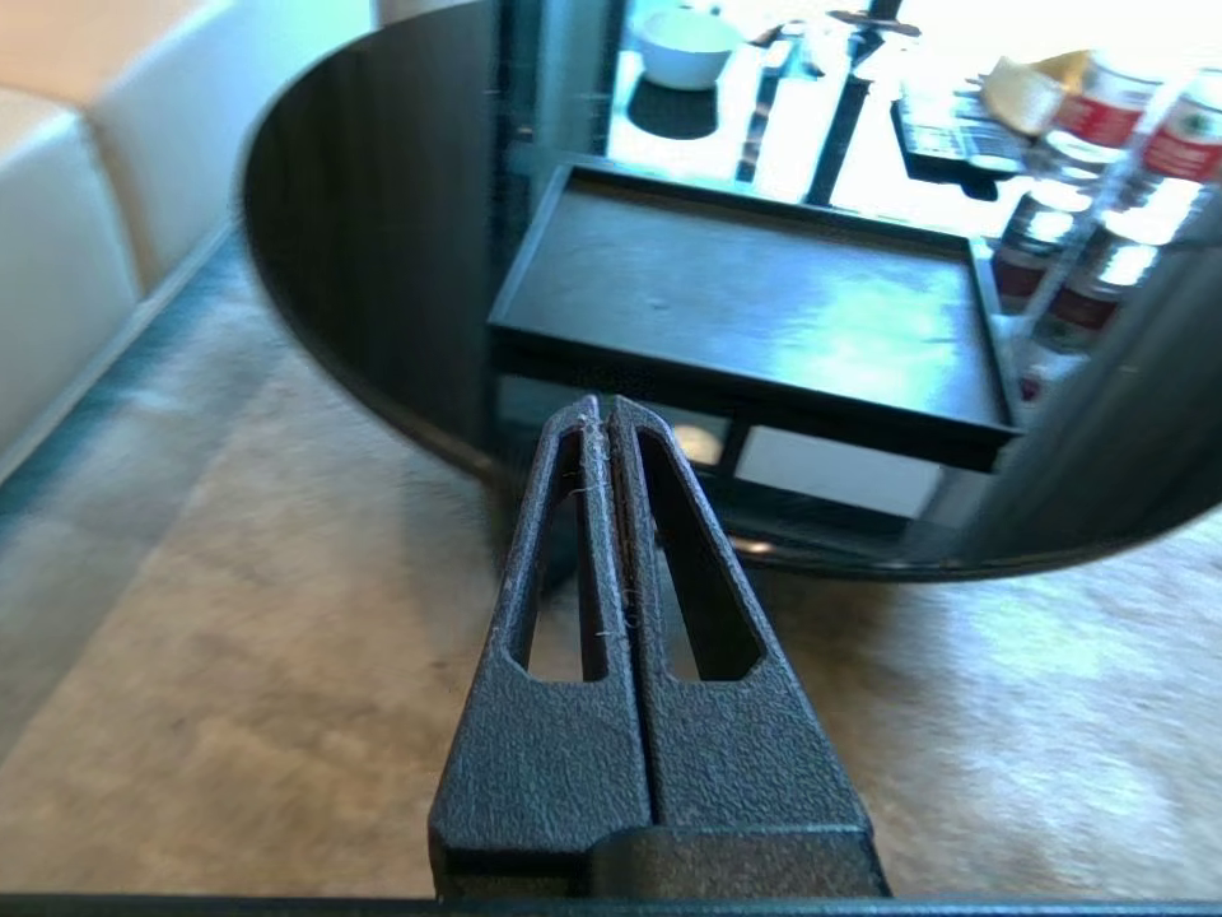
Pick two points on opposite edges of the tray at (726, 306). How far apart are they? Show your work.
Real span ~ 36.4 cm
Opposite edges: (514, 264), (998, 360)
Span in pixels = sqrt((998 - 514)**2 + (360 - 264)**2) = 493 px
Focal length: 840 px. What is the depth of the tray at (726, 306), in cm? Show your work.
Distance from the camera = focal length * real span / span in pixels = 840 * 36.4 / 493 = 62.0 cm
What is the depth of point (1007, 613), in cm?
99.1
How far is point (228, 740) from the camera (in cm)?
84.1
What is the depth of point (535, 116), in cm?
84.3
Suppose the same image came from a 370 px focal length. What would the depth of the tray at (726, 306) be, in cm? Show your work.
Distance from the camera = focal length * real span / span in pixels = 370 * 36.4 / 493 = 27.3 cm
